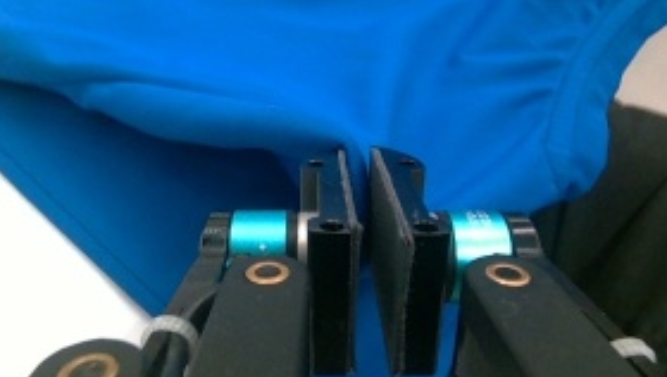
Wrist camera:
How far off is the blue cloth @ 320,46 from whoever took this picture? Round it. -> 7in
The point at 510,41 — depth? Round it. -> 8in
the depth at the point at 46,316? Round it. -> 5in
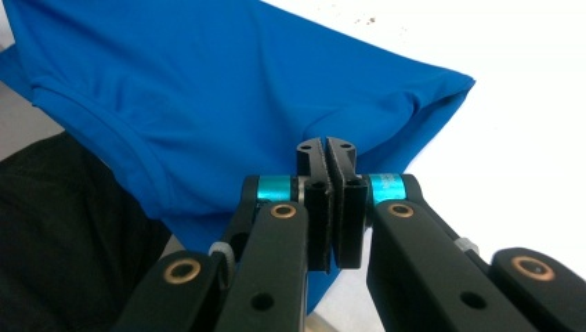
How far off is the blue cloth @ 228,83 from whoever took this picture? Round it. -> 9in
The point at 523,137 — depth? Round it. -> 8in
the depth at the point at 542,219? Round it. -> 6in
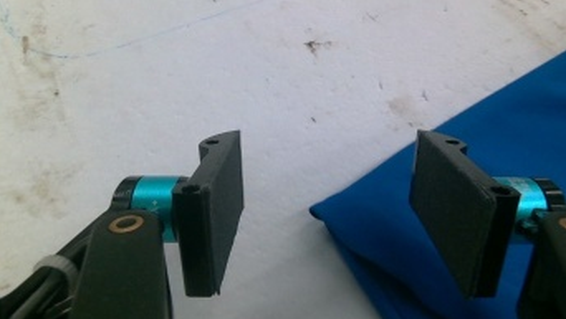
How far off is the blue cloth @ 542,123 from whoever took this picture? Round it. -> 6in
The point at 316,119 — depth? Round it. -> 6in
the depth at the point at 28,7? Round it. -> 7in
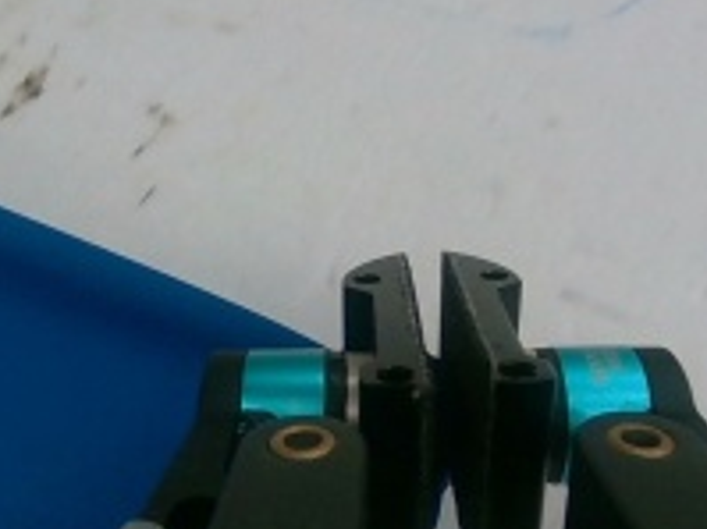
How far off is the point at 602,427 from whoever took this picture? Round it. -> 3in
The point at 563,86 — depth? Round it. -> 7in
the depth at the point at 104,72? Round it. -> 7in
